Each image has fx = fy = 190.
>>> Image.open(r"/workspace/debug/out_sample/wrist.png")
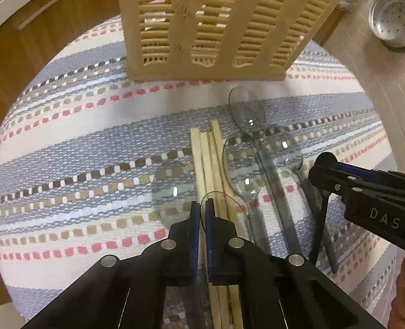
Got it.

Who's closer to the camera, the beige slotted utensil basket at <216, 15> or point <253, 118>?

The beige slotted utensil basket at <216, 15>.

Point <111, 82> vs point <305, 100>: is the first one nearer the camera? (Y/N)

Y.

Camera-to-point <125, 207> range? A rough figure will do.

Around 13 centimetres.

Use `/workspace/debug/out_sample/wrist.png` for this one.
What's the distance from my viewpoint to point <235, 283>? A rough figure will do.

Around 7 centimetres.

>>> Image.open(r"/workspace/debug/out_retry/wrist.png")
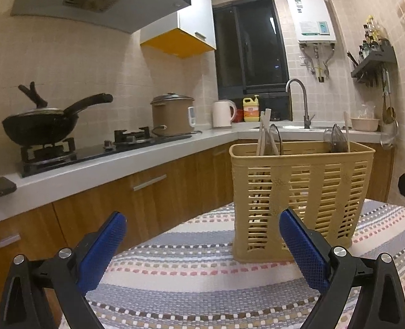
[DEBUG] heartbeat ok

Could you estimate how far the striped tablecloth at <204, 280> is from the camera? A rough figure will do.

Around 21 centimetres.

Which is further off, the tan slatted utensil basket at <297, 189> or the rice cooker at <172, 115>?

The rice cooker.

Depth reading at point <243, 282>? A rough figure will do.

Around 20 centimetres.

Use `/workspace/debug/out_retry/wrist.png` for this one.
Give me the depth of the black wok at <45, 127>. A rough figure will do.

Around 42 centimetres.

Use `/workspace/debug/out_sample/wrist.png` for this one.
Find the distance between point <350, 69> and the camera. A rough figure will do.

Around 61 centimetres.

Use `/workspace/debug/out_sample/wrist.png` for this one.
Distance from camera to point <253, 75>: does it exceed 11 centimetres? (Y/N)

Y.

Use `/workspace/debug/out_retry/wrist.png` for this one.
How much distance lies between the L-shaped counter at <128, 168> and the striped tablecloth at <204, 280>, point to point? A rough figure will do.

Around 36 centimetres.

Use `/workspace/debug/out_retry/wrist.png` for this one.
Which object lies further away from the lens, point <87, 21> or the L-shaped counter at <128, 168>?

Point <87, 21>.

